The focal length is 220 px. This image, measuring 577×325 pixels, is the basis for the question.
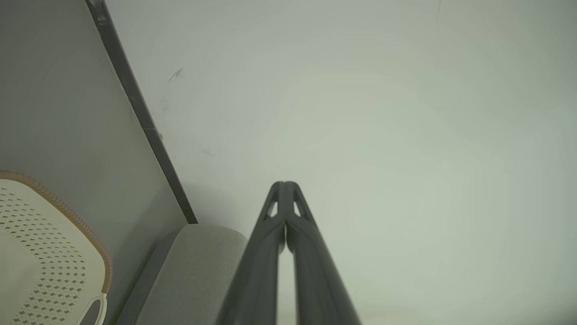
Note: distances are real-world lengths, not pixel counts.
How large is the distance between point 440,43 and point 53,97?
637mm

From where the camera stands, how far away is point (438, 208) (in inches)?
20.34

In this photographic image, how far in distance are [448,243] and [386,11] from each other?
0.588m

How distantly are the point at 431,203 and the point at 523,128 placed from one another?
0.739 ft

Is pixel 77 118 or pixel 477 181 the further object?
pixel 477 181

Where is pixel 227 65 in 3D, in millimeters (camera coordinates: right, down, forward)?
(-116, -204, 413)

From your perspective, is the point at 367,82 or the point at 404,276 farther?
the point at 404,276

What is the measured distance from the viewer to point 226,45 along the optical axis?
15.60 inches

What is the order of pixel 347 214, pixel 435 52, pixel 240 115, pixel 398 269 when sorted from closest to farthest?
pixel 435 52, pixel 240 115, pixel 347 214, pixel 398 269

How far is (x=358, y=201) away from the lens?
52.1 cm

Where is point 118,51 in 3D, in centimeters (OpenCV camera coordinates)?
(-34.5, -24.4, 42.4)

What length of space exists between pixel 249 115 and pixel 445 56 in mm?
369

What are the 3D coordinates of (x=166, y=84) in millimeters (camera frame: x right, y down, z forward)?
(-255, -183, 447)

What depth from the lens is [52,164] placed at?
32.4cm

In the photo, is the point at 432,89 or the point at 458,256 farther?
the point at 458,256

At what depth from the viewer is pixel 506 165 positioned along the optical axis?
0.453 metres

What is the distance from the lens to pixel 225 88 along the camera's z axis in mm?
434

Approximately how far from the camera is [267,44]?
38.7 centimetres

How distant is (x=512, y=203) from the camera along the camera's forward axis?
1.671 feet

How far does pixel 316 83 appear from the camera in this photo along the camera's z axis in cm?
40.8

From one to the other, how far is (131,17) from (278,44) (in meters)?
0.287

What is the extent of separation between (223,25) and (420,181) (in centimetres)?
50.2

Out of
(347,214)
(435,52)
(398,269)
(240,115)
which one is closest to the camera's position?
(435,52)
